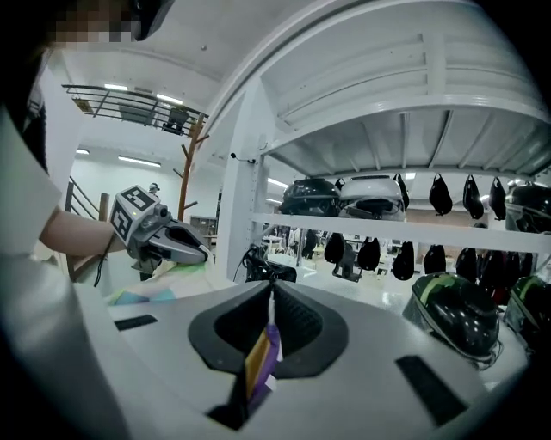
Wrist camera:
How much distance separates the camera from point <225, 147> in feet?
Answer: approximately 9 ft
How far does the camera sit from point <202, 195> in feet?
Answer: approximately 15 ft
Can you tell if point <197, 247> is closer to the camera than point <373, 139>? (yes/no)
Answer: yes
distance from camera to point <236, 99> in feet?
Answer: approximately 4 ft
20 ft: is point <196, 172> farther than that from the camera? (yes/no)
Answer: no
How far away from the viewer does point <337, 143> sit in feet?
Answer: approximately 2 ft
